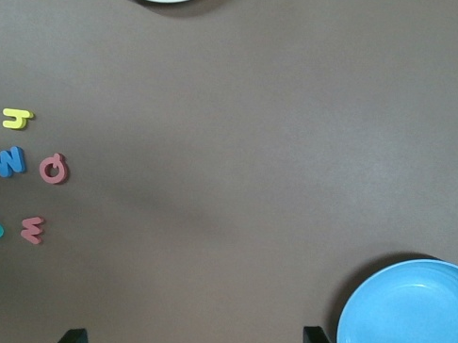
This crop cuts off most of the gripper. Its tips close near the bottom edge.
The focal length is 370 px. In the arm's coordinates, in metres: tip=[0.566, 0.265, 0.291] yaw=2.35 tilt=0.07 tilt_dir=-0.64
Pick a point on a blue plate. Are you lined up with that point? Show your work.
Blue plate: pixel (418, 325)
Where the gripper would land: (226, 217)
Error right in the picture ≈ 0.241 m
Error up in the picture ≈ -0.139 m
Picture right, in the arm's axes = (cos(yaw), sin(yaw)) = (cos(2.35), sin(2.35)) = (-0.703, 0.711)
Picture up, in the arm's axes = (-sin(yaw), cos(yaw)) = (-0.711, -0.703)
Move = error right × picture right + error up × picture up = 0.241 × (-0.703, 0.711) + (-0.139) × (-0.711, -0.703) = (-0.071, 0.269) m
Target = tip + move = (0.566, 0.265) + (-0.071, 0.269) = (0.495, 0.534) m
Length of the move = √((-0.071)² + 0.269²) = 0.278 m
Lined up (within 0.02 m)? 0.278 ≥ 0.02, so no
